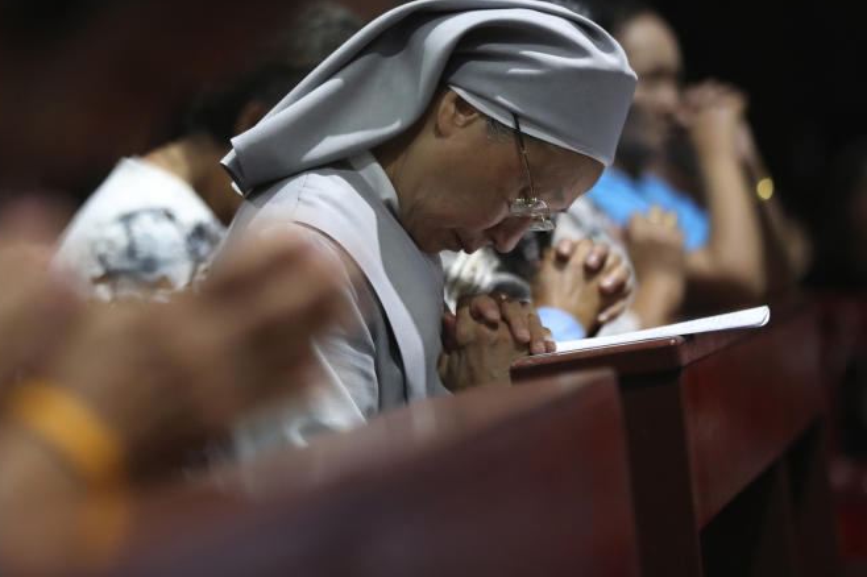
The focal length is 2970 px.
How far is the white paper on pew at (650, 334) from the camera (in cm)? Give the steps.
Endpoints: (555, 351), (770, 314)
Actual size ≈ 33.4 cm
Size in pixels = √((770 − 555)² + (351 − 314)²) = 218 px
Distance from the camera = focal length × actual size / size in pixels = 2970 × 33.4 / 218 = 455.0 cm
